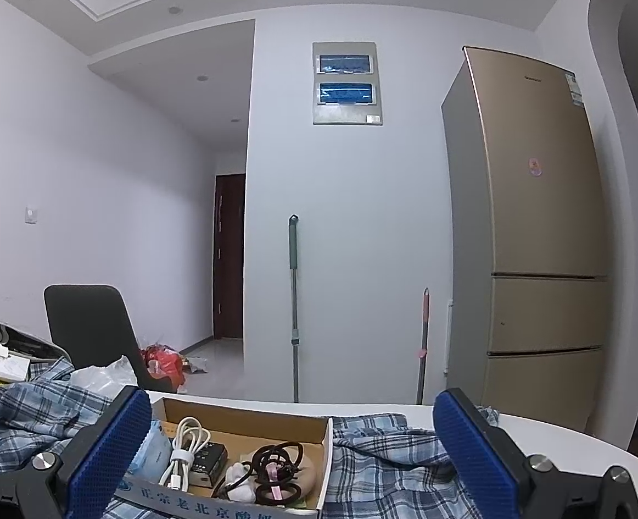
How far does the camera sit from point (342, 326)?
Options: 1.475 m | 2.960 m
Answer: 1.475 m
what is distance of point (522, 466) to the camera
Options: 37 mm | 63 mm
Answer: 63 mm
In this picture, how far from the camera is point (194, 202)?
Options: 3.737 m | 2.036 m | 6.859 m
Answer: 3.737 m
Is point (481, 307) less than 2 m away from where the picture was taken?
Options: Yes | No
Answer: Yes
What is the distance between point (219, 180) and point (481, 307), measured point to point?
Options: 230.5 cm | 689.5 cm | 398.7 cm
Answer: 398.7 cm
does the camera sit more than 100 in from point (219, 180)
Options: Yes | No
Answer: Yes
